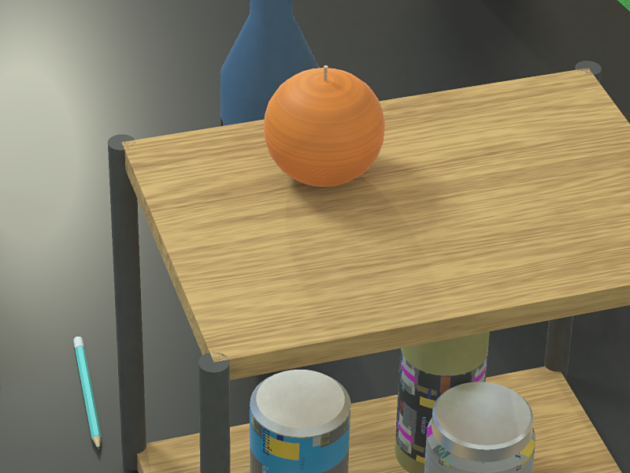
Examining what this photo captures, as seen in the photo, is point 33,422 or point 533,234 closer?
point 533,234

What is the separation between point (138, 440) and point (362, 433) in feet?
0.531

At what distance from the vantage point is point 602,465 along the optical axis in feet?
5.258

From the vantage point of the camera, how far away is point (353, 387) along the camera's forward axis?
1.689m

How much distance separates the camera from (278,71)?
1655 mm

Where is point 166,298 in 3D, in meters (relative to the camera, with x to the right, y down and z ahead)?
(-0.117, 0.049, 1.770)

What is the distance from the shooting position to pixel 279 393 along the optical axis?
57.99 inches

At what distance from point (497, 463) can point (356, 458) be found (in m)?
0.148

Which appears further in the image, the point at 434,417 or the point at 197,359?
the point at 197,359

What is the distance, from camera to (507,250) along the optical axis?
1.367 m

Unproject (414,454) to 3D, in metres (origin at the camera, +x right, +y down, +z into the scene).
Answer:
(0.070, 0.153, 1.579)

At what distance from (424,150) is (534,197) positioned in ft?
0.275

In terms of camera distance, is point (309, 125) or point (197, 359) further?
point (197, 359)

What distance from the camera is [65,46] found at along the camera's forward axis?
2059 mm

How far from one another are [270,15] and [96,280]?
28.2cm

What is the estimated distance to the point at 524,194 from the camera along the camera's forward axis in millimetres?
1413

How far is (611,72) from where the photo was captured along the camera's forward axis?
6.700 ft
